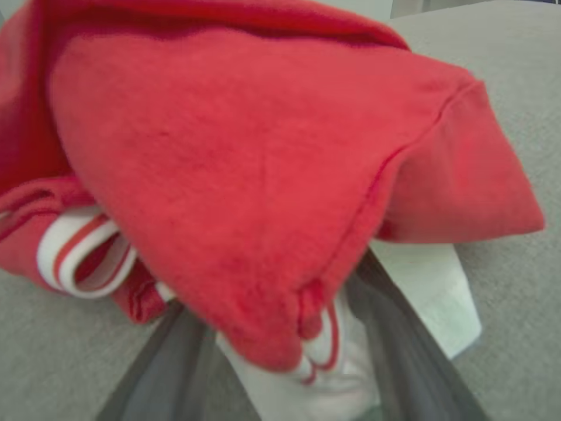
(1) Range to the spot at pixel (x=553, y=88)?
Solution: ~0.22 m
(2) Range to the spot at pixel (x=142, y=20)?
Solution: ~0.08 m
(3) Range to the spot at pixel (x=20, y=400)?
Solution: ~0.10 m
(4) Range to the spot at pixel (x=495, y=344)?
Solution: ~0.09 m
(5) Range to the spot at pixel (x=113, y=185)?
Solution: ~0.06 m
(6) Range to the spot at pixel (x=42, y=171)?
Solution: ~0.09 m
